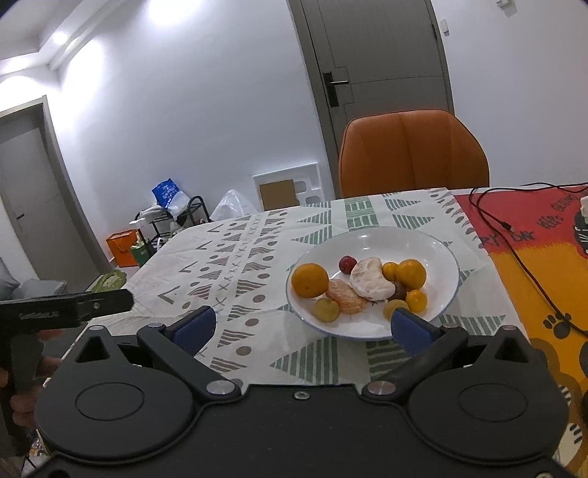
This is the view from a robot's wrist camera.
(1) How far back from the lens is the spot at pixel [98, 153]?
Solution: about 191.7 cm
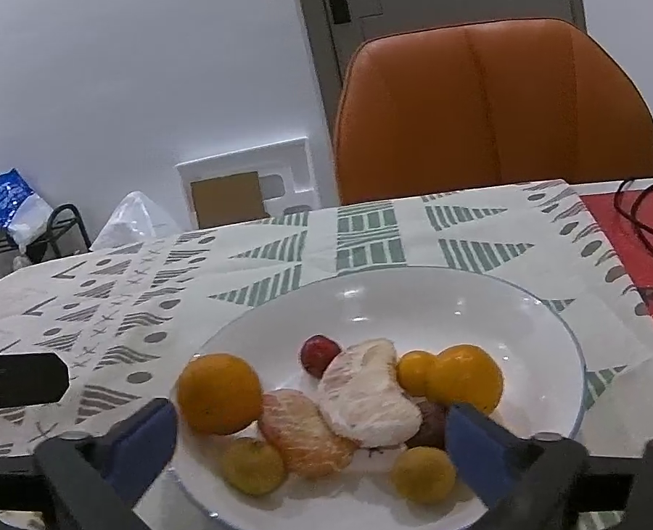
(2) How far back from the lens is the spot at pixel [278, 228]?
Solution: about 54.2 cm
